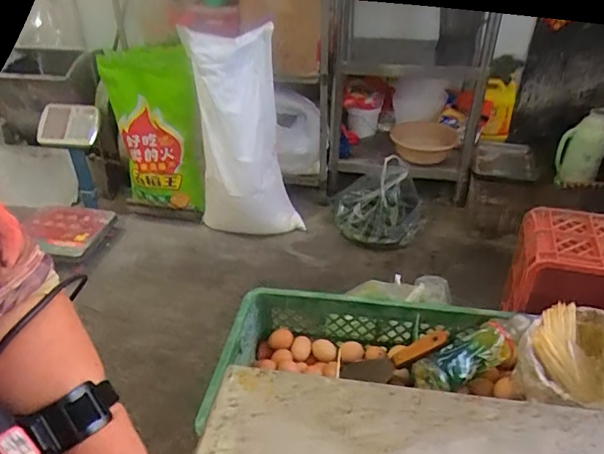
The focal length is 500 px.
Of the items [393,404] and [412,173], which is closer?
[393,404]

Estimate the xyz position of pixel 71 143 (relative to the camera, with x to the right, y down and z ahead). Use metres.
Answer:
(-0.855, -0.308, 1.860)

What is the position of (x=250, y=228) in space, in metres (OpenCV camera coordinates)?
(-0.201, 0.004, 1.959)

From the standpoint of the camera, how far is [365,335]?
0.982 m

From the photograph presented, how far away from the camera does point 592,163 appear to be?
92.52 inches

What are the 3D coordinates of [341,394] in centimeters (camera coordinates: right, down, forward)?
(4.3, 18.3, 54.9)

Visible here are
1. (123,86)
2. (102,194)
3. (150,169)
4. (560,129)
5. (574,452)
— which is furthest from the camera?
(560,129)

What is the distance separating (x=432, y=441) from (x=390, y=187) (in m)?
1.472

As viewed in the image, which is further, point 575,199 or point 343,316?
point 575,199

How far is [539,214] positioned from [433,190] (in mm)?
1217

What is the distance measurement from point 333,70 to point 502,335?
1.134 m

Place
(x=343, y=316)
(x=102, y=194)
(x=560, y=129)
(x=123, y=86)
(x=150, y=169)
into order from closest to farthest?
(x=343, y=316), (x=123, y=86), (x=150, y=169), (x=102, y=194), (x=560, y=129)

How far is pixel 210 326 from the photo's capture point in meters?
1.650

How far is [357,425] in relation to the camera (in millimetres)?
517

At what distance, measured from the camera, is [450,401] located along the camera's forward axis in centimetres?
54.2

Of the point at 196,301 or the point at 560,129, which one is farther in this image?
the point at 560,129

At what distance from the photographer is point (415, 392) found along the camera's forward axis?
553 mm

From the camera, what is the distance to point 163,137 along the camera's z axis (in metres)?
1.807

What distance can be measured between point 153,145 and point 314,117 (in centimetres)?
60.5

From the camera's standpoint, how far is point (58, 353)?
38.9 centimetres

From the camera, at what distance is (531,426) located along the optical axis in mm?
516

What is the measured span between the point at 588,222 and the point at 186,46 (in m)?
1.226

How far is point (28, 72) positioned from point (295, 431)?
7.104 feet
